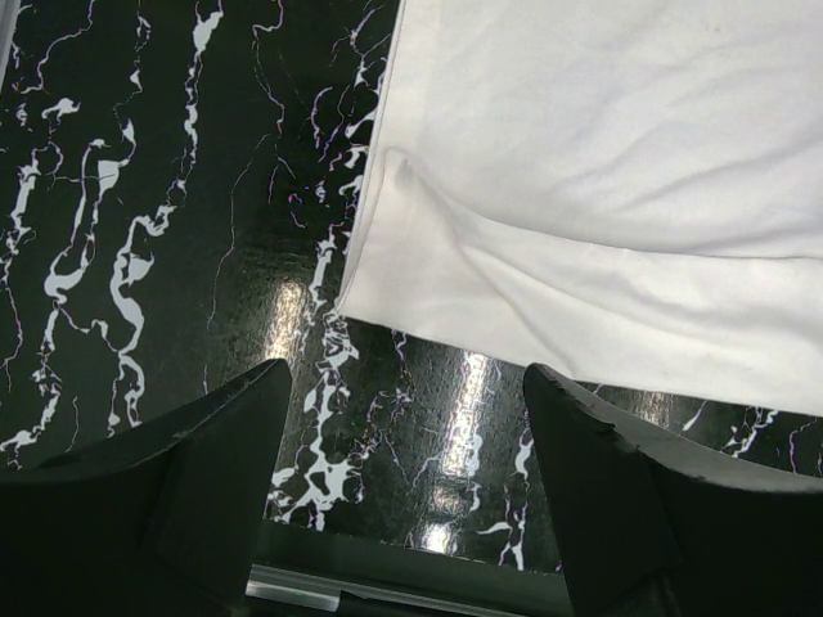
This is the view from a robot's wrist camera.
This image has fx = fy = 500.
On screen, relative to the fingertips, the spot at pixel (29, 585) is lower.
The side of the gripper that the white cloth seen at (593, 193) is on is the right.
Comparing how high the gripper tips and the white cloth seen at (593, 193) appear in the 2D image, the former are lower.
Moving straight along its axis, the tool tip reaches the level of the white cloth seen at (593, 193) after 195 mm.
